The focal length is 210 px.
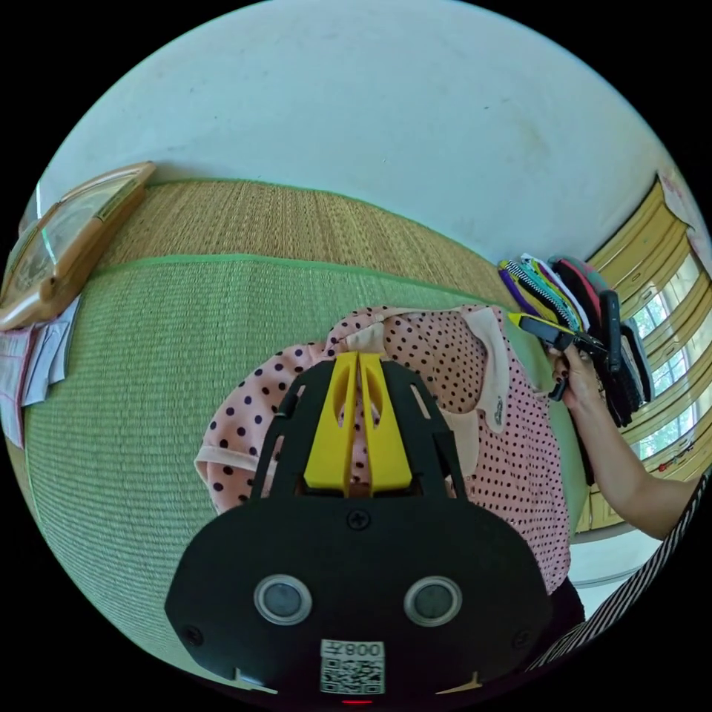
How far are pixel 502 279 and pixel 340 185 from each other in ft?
2.389

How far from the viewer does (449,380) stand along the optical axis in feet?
0.933

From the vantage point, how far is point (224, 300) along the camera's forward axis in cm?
20.3

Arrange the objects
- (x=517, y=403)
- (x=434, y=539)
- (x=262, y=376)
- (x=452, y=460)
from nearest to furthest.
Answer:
1. (x=434, y=539)
2. (x=452, y=460)
3. (x=262, y=376)
4. (x=517, y=403)

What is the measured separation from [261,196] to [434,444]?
1.619 ft

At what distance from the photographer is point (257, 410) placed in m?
0.163

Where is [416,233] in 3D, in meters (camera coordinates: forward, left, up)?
(0.499, -0.157, 0.354)

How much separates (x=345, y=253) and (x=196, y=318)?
251mm

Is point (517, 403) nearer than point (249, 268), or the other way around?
point (249, 268)

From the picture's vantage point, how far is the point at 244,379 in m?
0.181

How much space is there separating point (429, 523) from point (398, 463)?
0.079ft

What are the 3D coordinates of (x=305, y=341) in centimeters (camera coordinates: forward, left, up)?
(22.6, 6.0, 2.2)

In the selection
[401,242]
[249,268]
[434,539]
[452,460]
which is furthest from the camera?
[401,242]

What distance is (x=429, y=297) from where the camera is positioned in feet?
1.218

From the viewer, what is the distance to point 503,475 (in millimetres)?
258

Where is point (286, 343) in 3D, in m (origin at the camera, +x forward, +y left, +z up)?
(0.216, 0.078, 0.019)

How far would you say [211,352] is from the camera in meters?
0.176

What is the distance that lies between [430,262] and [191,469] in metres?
0.557

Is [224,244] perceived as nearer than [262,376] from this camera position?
No

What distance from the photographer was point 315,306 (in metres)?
0.253

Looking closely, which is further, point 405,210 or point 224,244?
point 405,210

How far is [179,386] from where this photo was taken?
15.0 centimetres

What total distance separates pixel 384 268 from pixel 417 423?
336 mm
